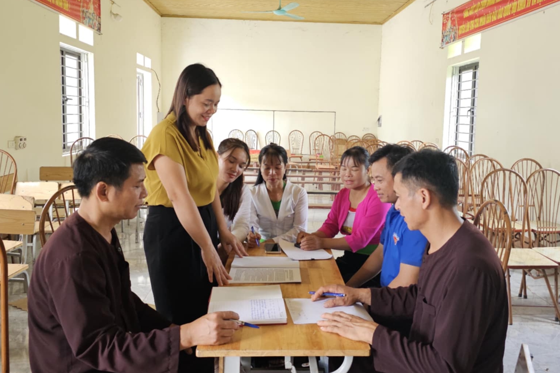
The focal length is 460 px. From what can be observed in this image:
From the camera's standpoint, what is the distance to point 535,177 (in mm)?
4195

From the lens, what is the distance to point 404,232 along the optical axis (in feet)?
5.13

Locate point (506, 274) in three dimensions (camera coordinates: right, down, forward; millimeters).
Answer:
(1288, 502, 2635)

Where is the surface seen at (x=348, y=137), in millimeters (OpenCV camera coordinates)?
(1356, -976, 9180)

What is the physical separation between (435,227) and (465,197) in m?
2.73

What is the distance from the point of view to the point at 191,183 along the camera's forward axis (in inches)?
64.8

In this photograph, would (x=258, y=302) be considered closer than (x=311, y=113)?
Yes

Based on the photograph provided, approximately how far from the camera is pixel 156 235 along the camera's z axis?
163 centimetres

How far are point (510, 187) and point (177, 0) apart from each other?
6405 millimetres

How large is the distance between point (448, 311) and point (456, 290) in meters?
0.05

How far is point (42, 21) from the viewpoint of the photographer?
14.8 ft

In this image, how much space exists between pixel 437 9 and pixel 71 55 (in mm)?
4830

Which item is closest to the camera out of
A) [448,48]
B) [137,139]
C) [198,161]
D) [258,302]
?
[258,302]

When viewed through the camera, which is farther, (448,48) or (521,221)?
(448,48)

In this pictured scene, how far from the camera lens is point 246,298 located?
1341 mm

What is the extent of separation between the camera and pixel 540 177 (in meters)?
4.11

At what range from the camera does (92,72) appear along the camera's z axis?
576 centimetres

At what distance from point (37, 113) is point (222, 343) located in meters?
4.18

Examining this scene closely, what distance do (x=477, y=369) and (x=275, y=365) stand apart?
0.83m

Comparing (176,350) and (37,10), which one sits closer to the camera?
(176,350)

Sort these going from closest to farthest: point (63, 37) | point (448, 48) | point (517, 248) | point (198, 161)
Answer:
point (198, 161) < point (517, 248) < point (63, 37) < point (448, 48)

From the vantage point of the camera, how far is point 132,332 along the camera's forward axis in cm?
121

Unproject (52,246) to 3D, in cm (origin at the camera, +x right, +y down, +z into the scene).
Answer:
(-50, 13, 103)
